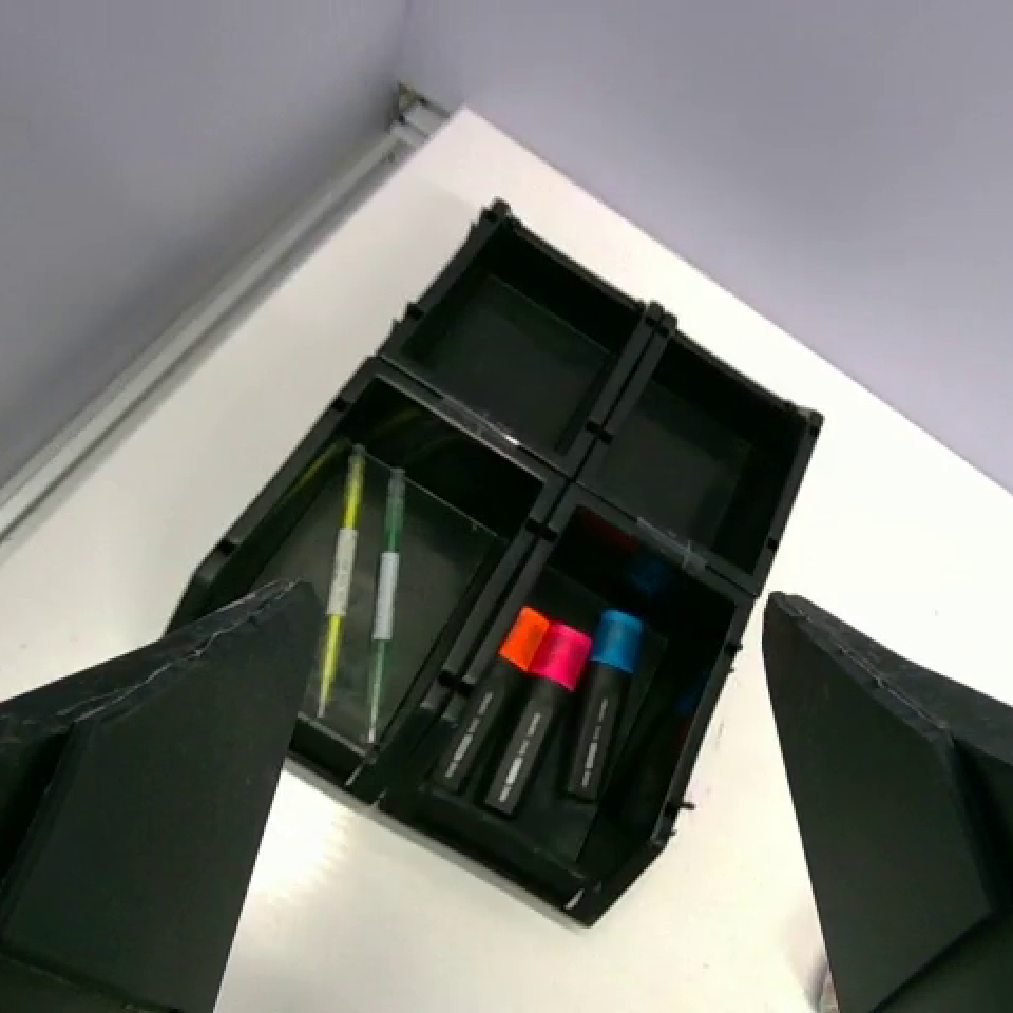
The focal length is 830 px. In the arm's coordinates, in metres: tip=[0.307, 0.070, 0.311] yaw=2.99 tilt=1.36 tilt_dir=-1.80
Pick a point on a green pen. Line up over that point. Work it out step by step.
Green pen: at (387, 581)
Where the gripper would land: (328, 802)
Error right in the image: about 0.014 m
Error up in the image: about 0.113 m
Image right, in the arm's axes = (cos(yaw), sin(yaw)) = (cos(2.99), sin(2.99)) = (-0.989, 0.151)
Image up, in the arm's axes = (-sin(yaw), cos(yaw)) = (-0.151, -0.989)
Move = error right * image right + error up * image up = 0.014 * (-0.989, 0.151) + 0.113 * (-0.151, -0.989) = (-0.031, -0.110) m
New position = tip + move = (0.307, 0.070) + (-0.031, -0.110) = (0.276, -0.040) m
Length of the move = sqrt((-0.031)^2 + (-0.110)^2) = 0.114 m
Lined up before the move (within 0.02 m)? 0.114 >= 0.02, so no
